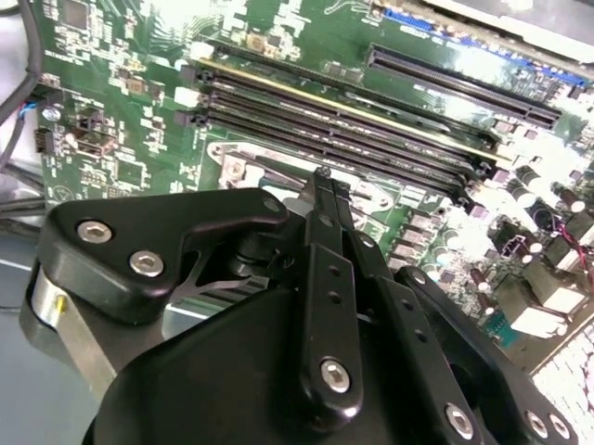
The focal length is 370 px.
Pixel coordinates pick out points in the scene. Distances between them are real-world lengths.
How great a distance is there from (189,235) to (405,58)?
0.124 meters

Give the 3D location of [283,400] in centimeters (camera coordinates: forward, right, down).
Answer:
(6.2, -0.2, 3.1)

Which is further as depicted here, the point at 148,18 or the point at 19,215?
the point at 19,215

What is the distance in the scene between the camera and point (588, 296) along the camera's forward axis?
0.625 ft

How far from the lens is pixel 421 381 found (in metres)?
0.069

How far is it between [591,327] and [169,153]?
238mm

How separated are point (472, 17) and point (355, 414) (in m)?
0.097

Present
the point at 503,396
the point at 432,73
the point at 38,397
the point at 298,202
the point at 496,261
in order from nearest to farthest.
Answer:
1. the point at 503,396
2. the point at 298,202
3. the point at 432,73
4. the point at 38,397
5. the point at 496,261

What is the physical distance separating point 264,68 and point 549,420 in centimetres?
14.8

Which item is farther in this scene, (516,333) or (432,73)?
(516,333)

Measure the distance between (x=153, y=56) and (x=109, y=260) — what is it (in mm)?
136

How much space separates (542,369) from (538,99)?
150mm

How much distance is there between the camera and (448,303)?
0.111 m

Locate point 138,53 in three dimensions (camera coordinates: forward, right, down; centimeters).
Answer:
(17.1, -7.3, -7.8)

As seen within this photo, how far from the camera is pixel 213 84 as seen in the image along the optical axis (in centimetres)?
17.3

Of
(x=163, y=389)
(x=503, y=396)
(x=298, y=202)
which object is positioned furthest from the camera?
(x=298, y=202)

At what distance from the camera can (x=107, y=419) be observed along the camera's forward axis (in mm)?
51

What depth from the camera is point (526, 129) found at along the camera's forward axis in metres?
0.174

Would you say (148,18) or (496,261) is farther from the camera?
(496,261)

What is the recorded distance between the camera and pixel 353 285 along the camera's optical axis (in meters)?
0.090

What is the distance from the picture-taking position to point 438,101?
17.1cm

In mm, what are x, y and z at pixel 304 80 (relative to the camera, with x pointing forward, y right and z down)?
(159, 4, -61)

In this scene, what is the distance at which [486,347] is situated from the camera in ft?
0.317
